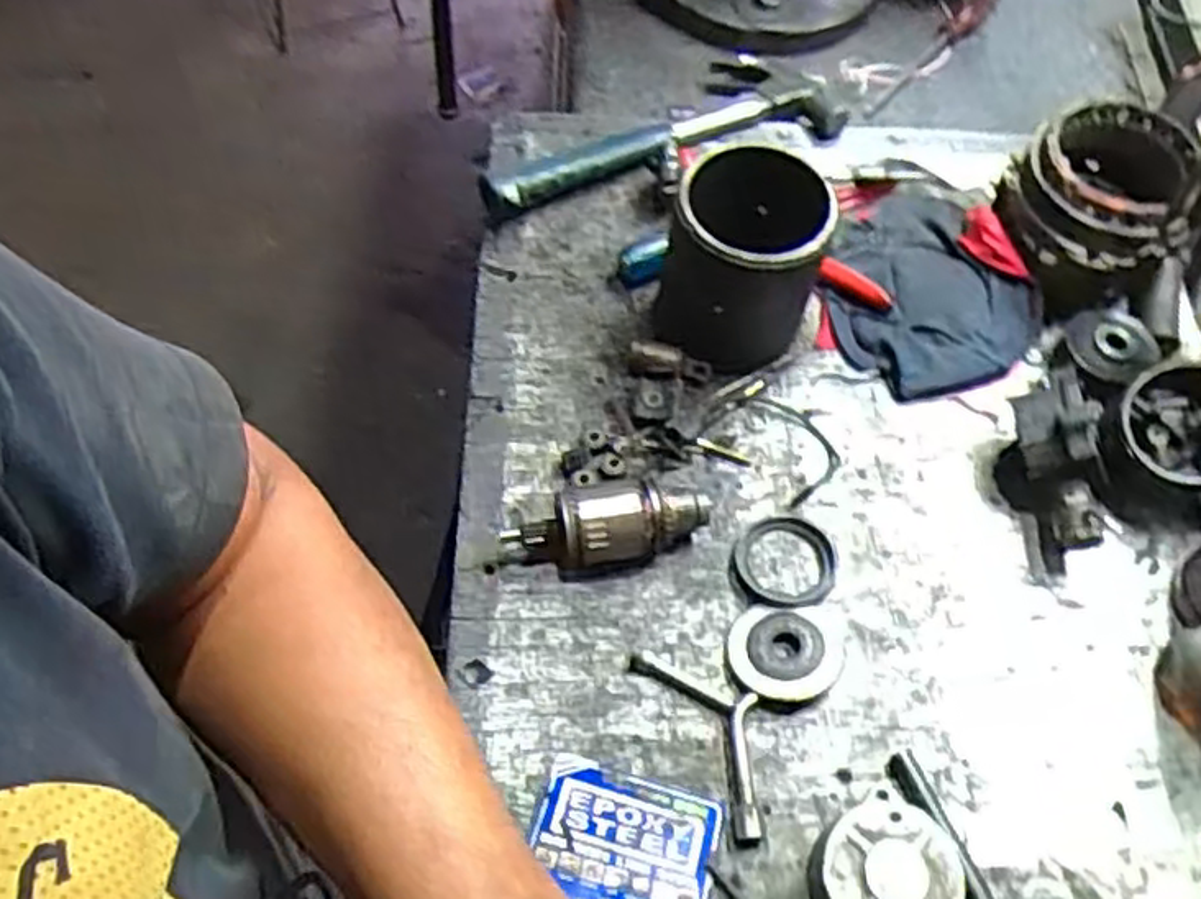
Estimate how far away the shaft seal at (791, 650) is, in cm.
66.1
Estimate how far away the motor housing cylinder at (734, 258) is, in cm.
73.8
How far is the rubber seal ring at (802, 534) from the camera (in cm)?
69.3
